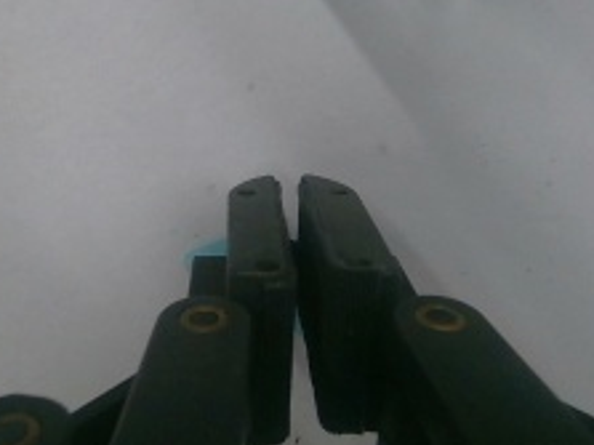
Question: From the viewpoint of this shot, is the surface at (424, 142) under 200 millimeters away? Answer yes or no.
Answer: Yes

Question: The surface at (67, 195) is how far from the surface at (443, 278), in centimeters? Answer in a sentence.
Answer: The Euclidean distance from the surface at (443, 278) to the surface at (67, 195) measures 7.7 centimeters.

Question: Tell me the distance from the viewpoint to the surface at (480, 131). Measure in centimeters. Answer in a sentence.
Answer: Seen from the camera, the surface at (480, 131) lies at a depth of 12.3 centimeters.

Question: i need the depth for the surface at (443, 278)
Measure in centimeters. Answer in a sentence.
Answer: In this image, the depth of the surface at (443, 278) is roughly 12.1 centimeters.

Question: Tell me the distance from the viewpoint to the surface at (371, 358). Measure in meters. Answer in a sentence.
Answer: The camera sees the surface at (371, 358) at a depth of 0.078 meters.

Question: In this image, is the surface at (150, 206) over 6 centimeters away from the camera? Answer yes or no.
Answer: Yes

